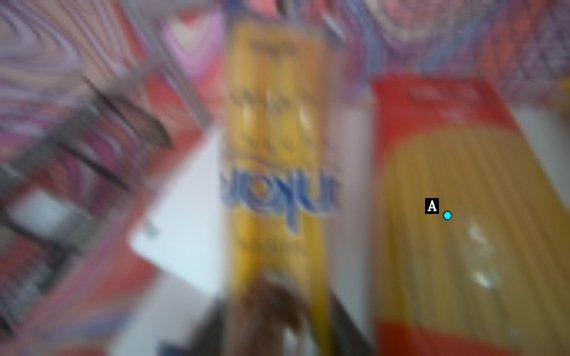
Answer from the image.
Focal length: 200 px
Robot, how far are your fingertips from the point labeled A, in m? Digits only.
0.093
